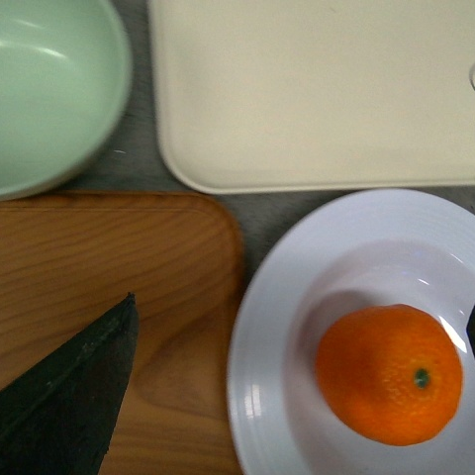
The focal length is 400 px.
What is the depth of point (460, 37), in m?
0.34
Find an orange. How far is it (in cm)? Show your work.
Location: (388, 372)
Opposite edges: (388, 307), (388, 444)
Size in the image = 444 - 307 = 137 px
Physical size ≈ 6.4 cm
Depth = focal length × physical size / size in the image = 400 × 6.4 / 137 = 18.7 cm
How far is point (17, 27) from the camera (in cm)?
21.8
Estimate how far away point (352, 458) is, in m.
0.22
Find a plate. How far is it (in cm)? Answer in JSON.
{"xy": [268, 346], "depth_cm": 21.0}
